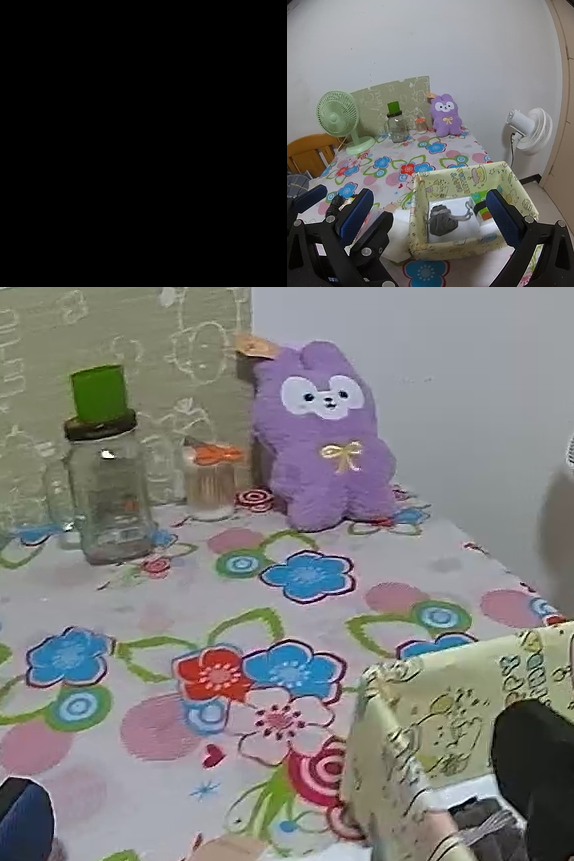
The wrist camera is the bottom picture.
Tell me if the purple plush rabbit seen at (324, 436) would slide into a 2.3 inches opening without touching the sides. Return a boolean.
False
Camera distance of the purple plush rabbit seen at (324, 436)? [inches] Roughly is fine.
24
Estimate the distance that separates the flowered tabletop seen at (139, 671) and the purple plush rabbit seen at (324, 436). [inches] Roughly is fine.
13
